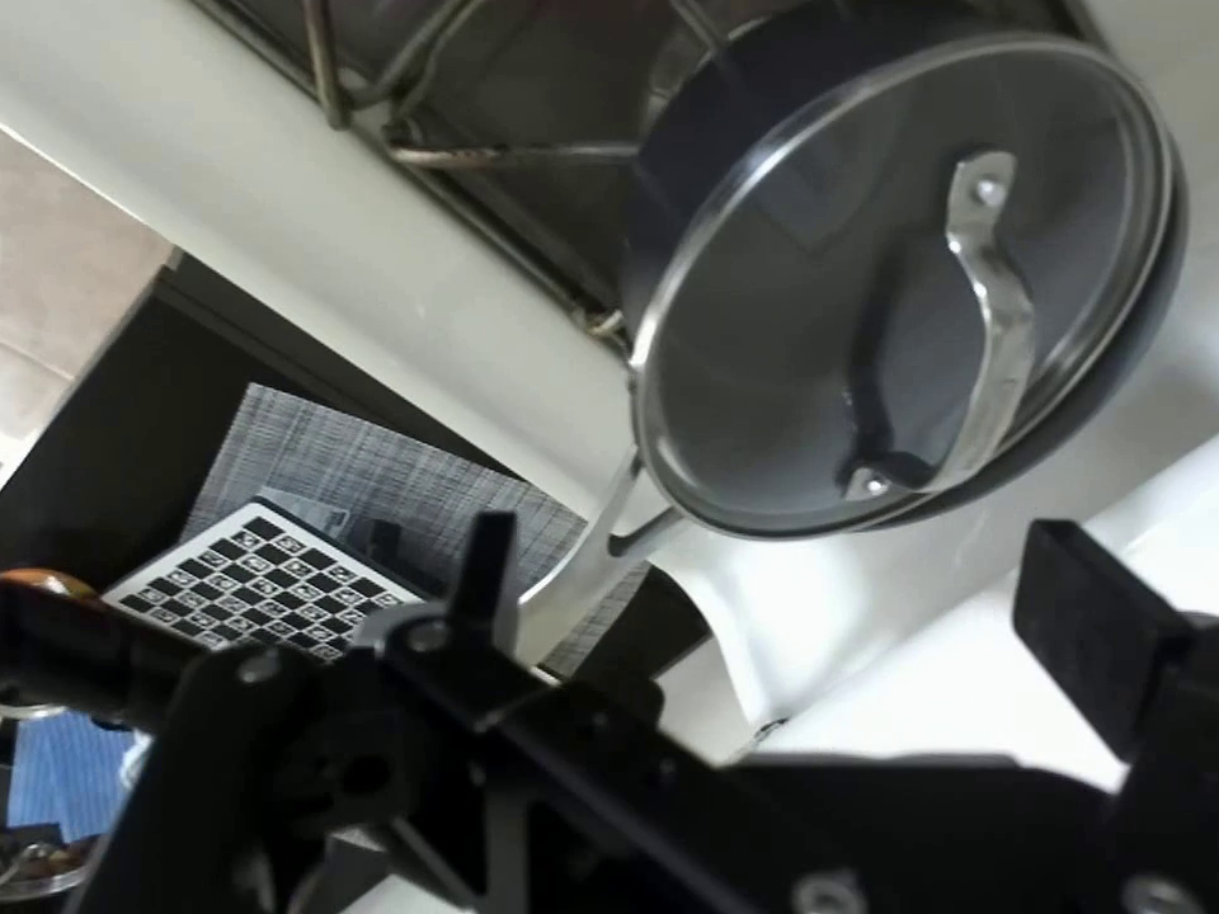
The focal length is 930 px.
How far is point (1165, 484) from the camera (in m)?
0.340
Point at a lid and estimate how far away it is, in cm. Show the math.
Location: (900, 283)
Opposite edges: (655, 482), (1135, 86)
Size in pixels = sqrt((1135 - 655)^2 + (482 - 86)^2) = 622 px
Actual size ≈ 16.3 cm
Distance = focal length * actual size / size in pixels = 930 * 16.3 / 622 = 24.4 cm
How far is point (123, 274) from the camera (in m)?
1.256
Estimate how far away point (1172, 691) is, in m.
0.099
